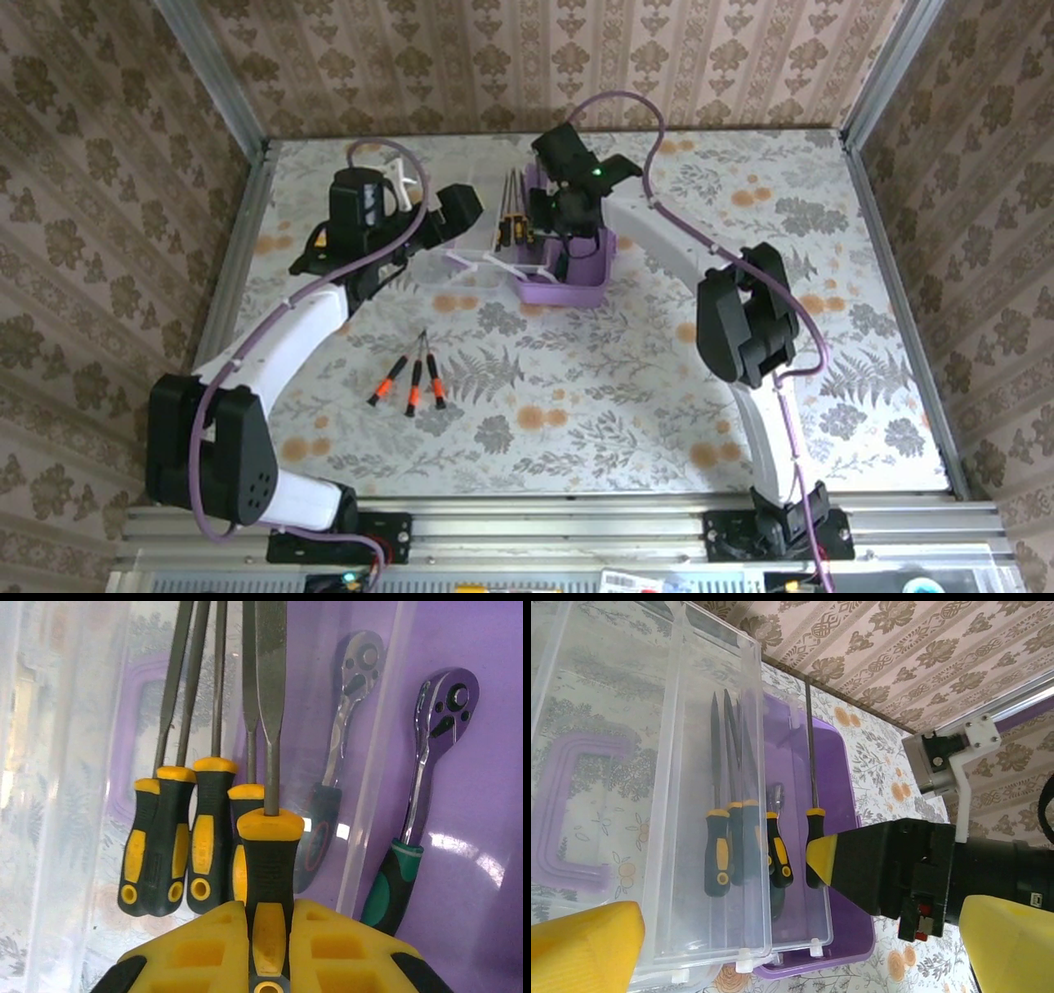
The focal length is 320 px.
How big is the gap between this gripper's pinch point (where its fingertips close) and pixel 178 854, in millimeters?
52

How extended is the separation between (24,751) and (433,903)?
0.338 metres

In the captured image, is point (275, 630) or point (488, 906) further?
point (488, 906)

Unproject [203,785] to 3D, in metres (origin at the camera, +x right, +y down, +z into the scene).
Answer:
(-0.024, -0.004, 0.124)

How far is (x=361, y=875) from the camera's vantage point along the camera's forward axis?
186mm

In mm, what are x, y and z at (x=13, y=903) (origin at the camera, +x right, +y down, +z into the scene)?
(-236, 100, 297)

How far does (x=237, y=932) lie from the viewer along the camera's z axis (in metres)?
0.072

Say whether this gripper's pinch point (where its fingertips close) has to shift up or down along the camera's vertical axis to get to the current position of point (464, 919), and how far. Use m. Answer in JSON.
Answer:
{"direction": "down", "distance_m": 0.029}

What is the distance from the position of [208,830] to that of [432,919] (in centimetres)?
13.6

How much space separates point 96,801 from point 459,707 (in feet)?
0.845

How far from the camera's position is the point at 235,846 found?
0.120 m

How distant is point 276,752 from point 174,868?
0.075 meters

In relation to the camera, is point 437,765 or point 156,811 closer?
point 156,811

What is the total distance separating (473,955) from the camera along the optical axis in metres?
0.166

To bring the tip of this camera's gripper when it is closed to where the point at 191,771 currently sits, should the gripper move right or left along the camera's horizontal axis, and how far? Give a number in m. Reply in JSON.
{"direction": "left", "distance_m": 0.031}

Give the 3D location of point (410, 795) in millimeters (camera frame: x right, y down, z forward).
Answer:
(79, -1, 171)

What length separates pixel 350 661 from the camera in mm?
173

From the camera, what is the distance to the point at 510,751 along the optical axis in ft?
0.522

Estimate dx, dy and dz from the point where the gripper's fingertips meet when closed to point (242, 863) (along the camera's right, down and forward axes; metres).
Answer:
(-0.009, -0.012, 0.021)

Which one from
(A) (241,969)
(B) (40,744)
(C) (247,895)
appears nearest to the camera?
(A) (241,969)

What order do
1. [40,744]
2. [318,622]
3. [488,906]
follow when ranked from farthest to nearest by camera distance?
[40,744] → [318,622] → [488,906]

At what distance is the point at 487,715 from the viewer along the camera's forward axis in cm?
16.2

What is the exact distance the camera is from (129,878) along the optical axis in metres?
0.136

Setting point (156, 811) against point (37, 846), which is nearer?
point (156, 811)

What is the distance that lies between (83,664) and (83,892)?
0.189 meters

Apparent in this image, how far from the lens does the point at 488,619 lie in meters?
0.161

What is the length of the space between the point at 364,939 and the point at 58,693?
12.10 inches
